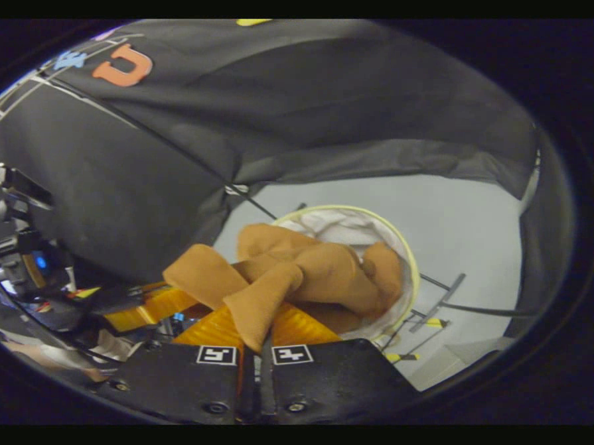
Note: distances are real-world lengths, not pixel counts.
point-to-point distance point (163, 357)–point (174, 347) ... 9 mm
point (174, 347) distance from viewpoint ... 56 mm
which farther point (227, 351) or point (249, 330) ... point (249, 330)
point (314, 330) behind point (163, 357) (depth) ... 48 mm
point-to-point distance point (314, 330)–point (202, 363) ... 64 mm
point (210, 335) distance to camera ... 81 mm
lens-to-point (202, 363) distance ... 51 mm
